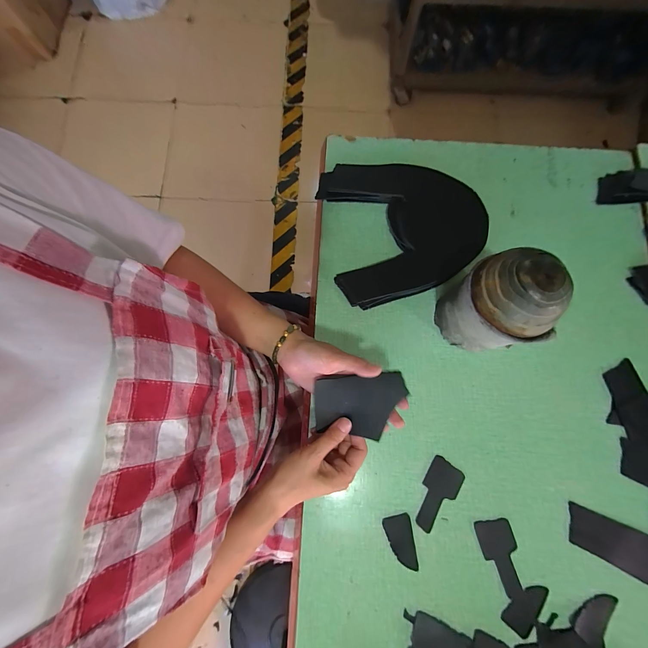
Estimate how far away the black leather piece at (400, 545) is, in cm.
39.0
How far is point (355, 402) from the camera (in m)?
0.34
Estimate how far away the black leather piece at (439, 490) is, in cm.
39.3
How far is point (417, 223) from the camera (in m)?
0.46
